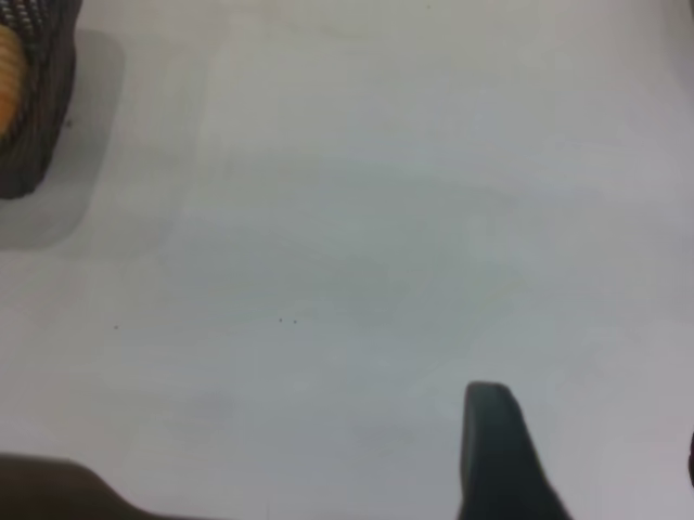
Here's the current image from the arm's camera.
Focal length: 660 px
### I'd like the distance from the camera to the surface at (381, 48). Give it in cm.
56.2 cm

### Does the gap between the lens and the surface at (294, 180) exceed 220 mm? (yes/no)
yes

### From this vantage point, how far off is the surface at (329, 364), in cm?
43.5 cm

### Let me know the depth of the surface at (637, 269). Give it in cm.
48.2 cm

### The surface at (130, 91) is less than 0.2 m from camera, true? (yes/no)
no

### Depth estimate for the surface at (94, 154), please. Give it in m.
0.498 m

